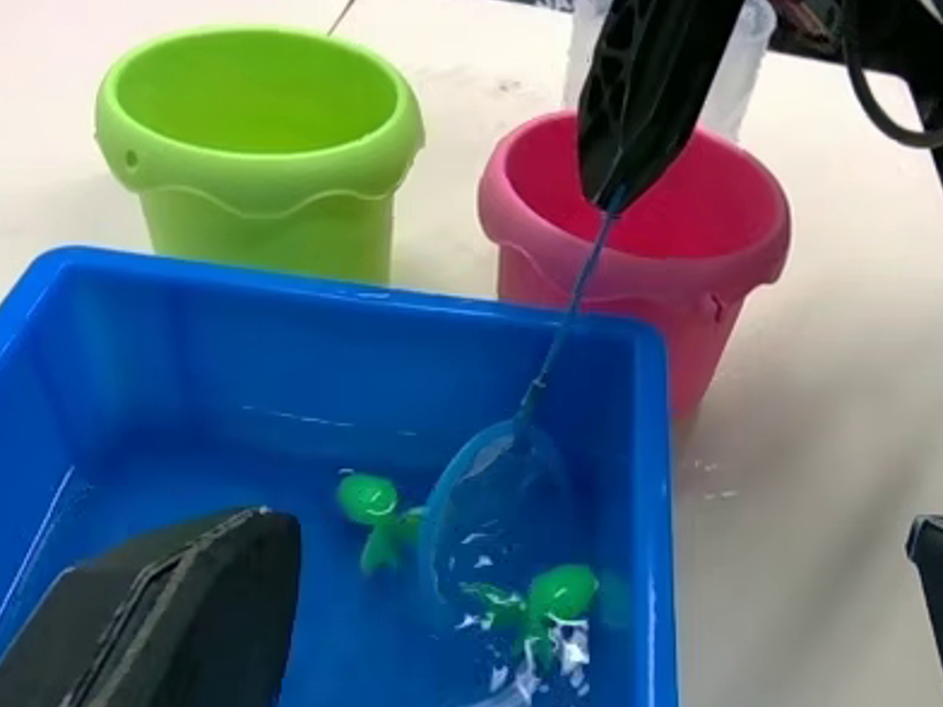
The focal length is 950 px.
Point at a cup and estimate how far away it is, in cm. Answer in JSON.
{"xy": [265, 174], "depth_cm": 30.6}
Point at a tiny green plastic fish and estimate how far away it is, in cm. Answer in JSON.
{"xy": [366, 498], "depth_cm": 29.2}
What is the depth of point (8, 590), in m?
0.26
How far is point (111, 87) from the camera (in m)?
0.32
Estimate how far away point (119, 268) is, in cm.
28.1
